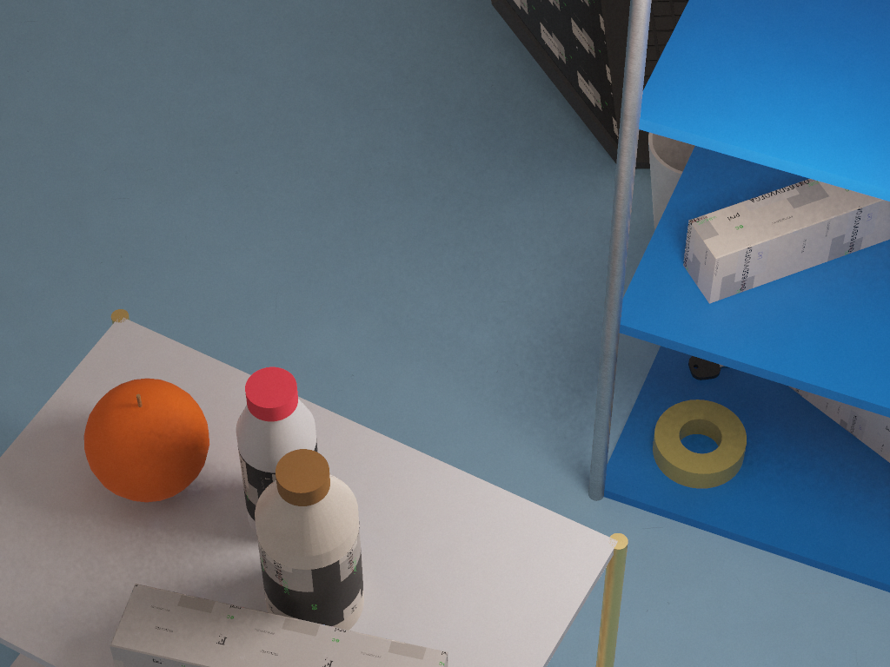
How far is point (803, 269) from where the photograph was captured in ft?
4.696

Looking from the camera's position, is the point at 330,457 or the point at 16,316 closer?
the point at 330,457

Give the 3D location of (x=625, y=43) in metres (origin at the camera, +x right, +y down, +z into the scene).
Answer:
(0.160, -0.257, 1.853)

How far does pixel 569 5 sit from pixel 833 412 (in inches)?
17.07

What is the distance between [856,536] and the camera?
5.014 ft

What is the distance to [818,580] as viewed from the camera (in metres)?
1.515

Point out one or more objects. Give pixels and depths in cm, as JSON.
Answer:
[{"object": "bottle", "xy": [310, 543], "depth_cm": 117.3}]

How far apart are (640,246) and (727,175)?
23.6cm

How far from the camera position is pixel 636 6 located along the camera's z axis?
1.178 meters

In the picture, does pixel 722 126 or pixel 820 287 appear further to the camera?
pixel 820 287

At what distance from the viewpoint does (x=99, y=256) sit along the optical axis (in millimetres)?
1714

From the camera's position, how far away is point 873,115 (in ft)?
4.110

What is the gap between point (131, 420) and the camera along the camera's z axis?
1.267 meters

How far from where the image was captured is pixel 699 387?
1.615m

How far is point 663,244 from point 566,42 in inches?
13.37

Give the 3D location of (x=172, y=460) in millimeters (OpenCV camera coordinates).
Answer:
(-165, 77, 1269)

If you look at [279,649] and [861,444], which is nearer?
[279,649]

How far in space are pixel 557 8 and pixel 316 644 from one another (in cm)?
72.4
